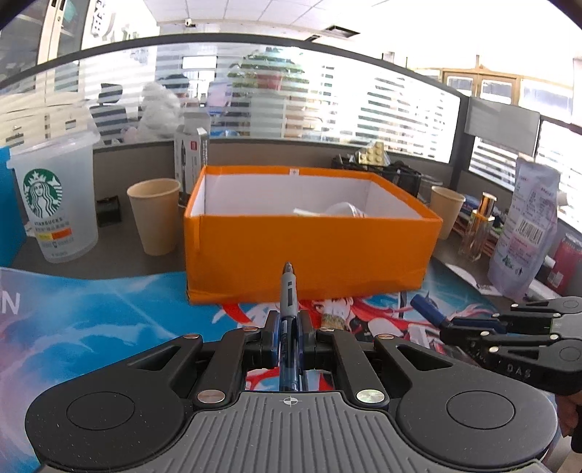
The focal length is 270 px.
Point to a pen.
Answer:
(289, 291)

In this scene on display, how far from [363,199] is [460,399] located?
441 millimetres

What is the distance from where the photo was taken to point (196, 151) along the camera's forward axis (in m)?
0.419

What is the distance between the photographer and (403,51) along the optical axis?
3.957 metres

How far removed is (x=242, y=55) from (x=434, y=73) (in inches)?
207.24

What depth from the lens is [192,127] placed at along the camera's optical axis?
0.433 m

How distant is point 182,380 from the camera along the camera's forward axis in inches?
2.79

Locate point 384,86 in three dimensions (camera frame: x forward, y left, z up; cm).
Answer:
(50.9, -20.9, 37.4)

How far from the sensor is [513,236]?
0.319 metres

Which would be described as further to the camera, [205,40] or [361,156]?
[361,156]

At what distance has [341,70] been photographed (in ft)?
1.546

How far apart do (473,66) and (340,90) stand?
4.727 meters

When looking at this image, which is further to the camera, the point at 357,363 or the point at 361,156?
the point at 361,156

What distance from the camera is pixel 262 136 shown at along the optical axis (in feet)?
1.671

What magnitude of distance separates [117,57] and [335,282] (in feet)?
1.821

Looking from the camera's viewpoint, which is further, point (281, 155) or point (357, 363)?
point (281, 155)

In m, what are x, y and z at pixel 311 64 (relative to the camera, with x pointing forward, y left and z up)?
(0.452, -0.038, 0.375)

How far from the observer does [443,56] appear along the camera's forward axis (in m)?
3.430
